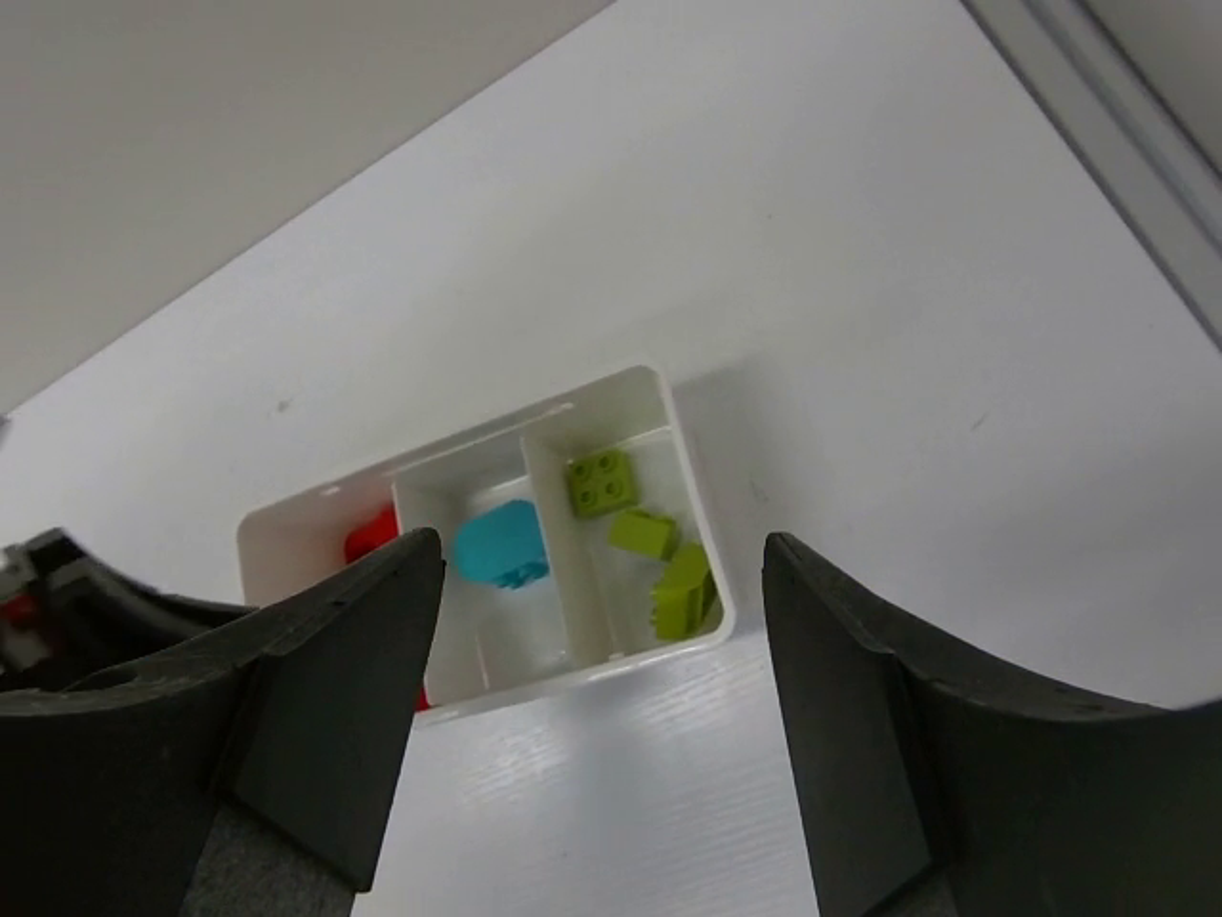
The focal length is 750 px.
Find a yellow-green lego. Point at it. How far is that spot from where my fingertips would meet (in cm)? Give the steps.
Where the fingertips would meet: pixel (598, 549), depth ≈ 14.9 cm
Yellow-green lego: pixel (600, 478), depth ≈ 43.3 cm
Ahead = object depth - fingertip depth = 43.3 - 14.9 = 28.4 cm
Right of the fingertips ≈ -1.0 cm
Down from the fingertips ≈ -0.4 cm
Total distance = √(ahead² + right² + down²) = √(28.4² + (-1.0)² + (-0.4)²) = 28.4 cm
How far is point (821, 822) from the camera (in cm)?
10.3
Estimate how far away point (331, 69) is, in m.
0.481
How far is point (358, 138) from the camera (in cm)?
54.0
